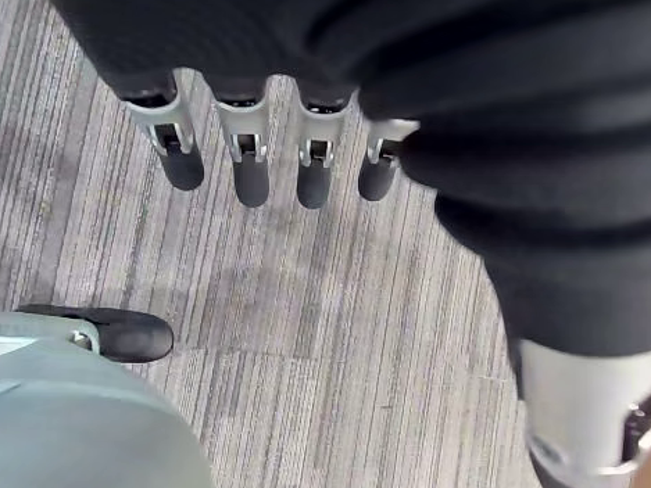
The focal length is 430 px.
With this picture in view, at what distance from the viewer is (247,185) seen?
0.207 meters

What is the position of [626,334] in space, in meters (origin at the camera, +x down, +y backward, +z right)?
(0.013, -0.064, 0.043)

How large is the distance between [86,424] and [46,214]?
39.4cm

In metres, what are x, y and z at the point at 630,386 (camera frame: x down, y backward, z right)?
(0.022, -0.068, 0.048)

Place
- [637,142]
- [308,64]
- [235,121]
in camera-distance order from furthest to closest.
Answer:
[235,121], [308,64], [637,142]

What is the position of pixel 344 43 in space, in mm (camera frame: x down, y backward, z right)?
(-30, -68, 3)

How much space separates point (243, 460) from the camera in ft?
1.902

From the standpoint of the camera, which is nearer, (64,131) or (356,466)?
(64,131)

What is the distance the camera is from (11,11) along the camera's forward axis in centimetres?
52.0

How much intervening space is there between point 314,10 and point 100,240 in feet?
1.780

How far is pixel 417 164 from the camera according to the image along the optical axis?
7.7cm

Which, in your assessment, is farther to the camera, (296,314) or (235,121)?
(296,314)

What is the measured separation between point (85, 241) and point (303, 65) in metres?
0.529

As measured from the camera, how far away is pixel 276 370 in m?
0.606

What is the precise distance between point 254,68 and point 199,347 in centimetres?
52.8

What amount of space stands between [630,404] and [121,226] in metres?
0.563

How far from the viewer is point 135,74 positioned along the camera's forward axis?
0.102m

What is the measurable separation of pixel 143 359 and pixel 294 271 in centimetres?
23.6

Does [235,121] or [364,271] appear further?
[364,271]

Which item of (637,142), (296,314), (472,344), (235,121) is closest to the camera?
(637,142)

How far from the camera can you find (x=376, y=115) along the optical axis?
8.1cm

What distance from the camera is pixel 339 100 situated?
0.154 meters

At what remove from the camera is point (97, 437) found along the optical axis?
0.650 feet
